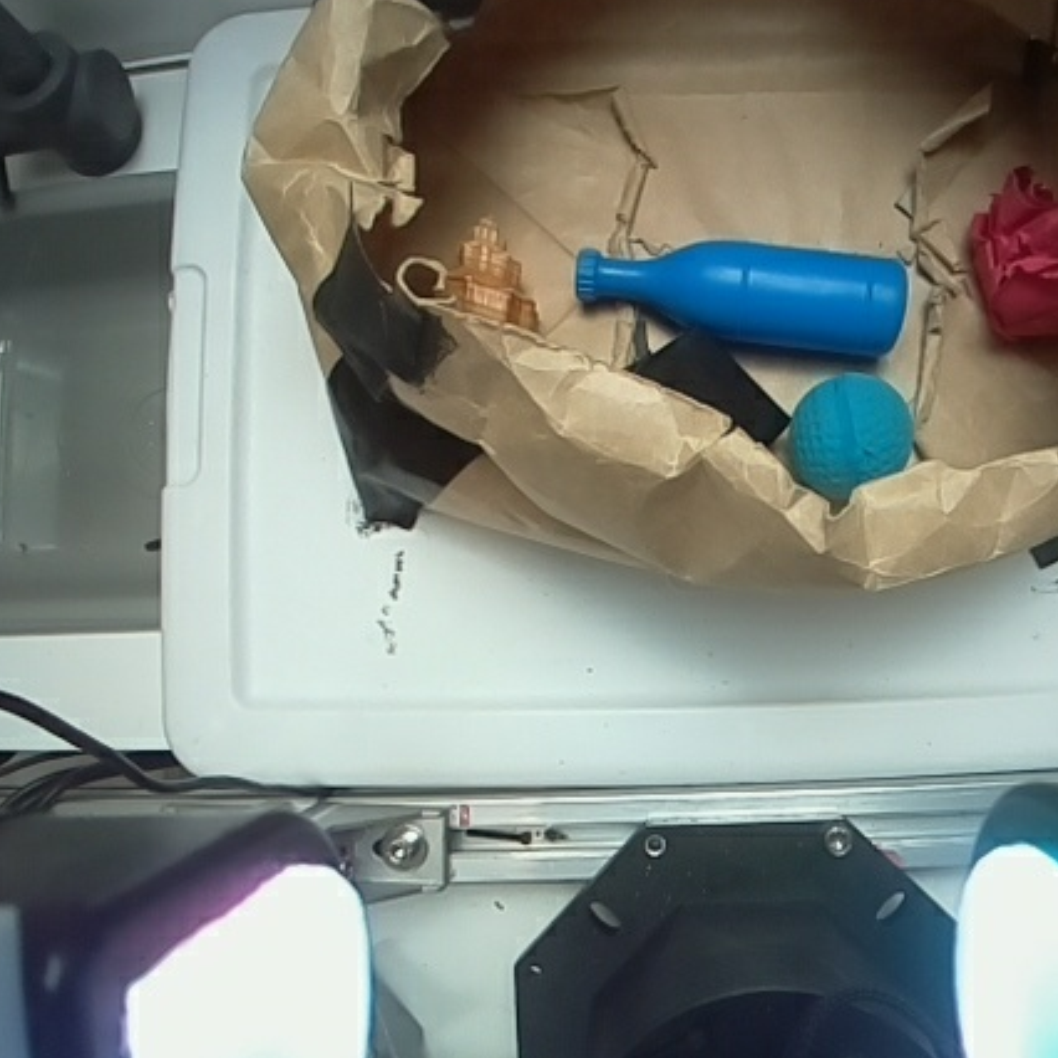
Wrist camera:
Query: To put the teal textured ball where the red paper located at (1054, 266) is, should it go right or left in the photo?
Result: right
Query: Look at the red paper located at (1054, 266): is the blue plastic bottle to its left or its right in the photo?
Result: left
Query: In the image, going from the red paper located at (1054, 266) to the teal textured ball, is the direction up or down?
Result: down
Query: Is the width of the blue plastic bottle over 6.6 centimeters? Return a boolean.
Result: false
